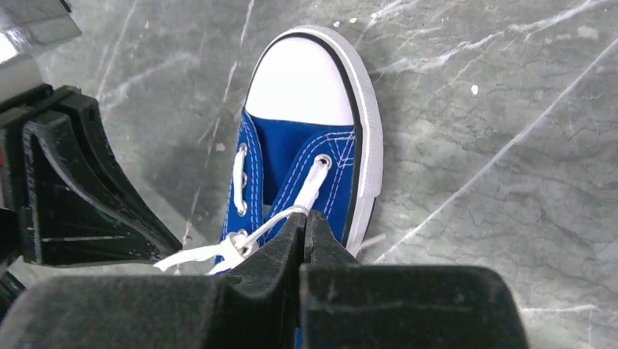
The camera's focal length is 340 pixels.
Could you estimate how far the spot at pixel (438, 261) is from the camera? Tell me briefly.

Somewhere near 7.6 inches.

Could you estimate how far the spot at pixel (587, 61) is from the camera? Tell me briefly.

Somewhere near 6.2 inches.

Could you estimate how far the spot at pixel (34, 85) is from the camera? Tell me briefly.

Somewhere near 7.6 inches.

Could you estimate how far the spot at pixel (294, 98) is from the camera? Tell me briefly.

Somewhere near 7.2 inches.

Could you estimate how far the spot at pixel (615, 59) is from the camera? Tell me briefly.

Somewhere near 6.0 inches.

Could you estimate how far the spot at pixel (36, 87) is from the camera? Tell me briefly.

Somewhere near 7.7 inches.

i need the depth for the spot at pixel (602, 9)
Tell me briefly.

Roughly 6.1 inches.

